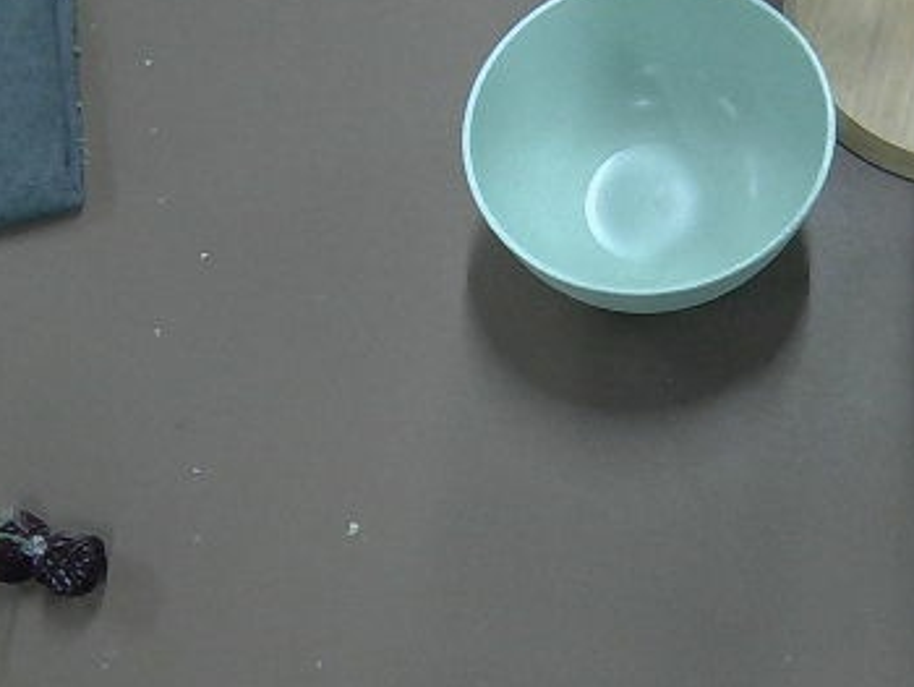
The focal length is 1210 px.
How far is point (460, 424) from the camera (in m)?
0.471
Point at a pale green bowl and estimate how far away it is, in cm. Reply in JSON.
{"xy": [651, 118], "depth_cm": 48.3}
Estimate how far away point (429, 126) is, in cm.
51.1
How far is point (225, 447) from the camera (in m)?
0.479
